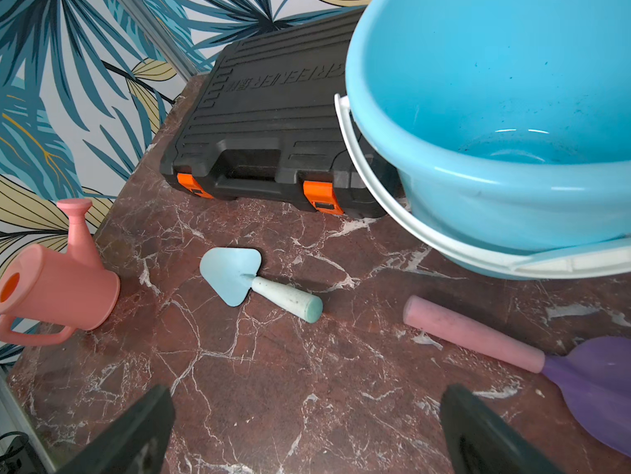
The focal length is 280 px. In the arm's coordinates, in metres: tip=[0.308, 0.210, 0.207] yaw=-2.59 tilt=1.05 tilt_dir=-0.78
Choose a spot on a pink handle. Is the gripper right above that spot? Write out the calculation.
Pink handle: pixel (476, 335)
Going straight down, the gripper lands at: (392, 411)
Error right in the picture ≈ 0.078 m
Error up in the picture ≈ 0.050 m
Picture right, in the arm's axes = (cos(yaw), sin(yaw)) = (cos(-2.59), sin(-2.59)) = (-0.852, -0.524)
Picture up, in the arm's axes = (-sin(yaw), cos(yaw)) = (0.524, -0.852)
Move = error right · picture right + error up · picture up = 0.078 · (-0.852, -0.524) + 0.050 · (0.524, -0.852) = (-0.040, -0.083) m
New position = tip + move = (0.308, 0.210) + (-0.040, -0.083) = (0.268, 0.127) m
Length of the move = √((-0.040)² + (-0.083)²) = 0.092 m
Lined up (within 0.02 m)? 0.092 ≥ 0.02, so no
